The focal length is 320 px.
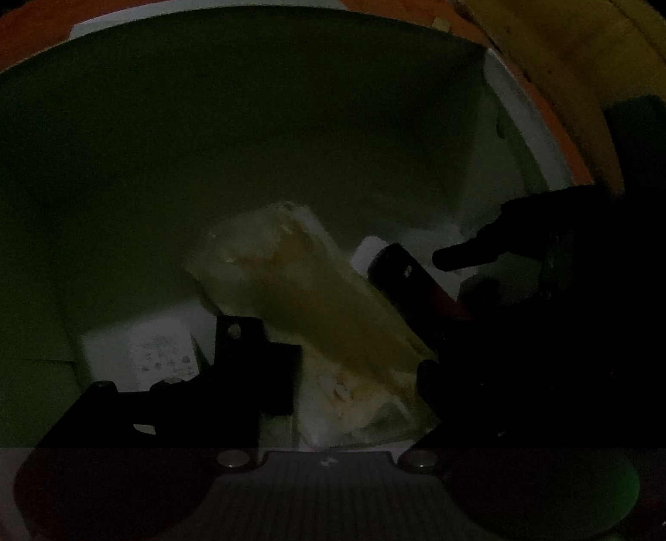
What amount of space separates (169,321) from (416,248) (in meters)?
0.22

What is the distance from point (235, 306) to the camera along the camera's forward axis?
207 millimetres

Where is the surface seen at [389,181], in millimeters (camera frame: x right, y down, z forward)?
(56, -89, 309)

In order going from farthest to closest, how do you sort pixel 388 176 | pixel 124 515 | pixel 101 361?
1. pixel 388 176
2. pixel 101 361
3. pixel 124 515

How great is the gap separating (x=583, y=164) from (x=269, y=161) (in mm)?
689

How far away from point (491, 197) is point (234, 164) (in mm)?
235

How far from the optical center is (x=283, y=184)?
270 millimetres

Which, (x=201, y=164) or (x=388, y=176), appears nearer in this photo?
(x=201, y=164)

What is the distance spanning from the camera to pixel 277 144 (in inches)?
10.97

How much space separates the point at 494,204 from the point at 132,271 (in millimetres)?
314

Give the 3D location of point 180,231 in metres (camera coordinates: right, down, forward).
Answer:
(-0.117, -0.032, 0.228)

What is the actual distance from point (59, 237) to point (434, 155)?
1.208 feet

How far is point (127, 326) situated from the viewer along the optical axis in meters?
0.19

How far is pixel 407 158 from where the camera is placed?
32.7cm

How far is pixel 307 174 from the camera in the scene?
281mm

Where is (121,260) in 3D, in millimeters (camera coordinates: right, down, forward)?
(-158, -11, 206)

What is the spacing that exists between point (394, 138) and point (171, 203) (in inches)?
9.25

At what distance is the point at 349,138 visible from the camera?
12.13 inches

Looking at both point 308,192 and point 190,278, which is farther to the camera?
point 308,192

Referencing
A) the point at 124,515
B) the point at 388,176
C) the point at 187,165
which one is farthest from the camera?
the point at 388,176

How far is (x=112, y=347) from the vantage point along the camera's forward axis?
7.30 inches

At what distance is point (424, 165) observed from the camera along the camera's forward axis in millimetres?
333
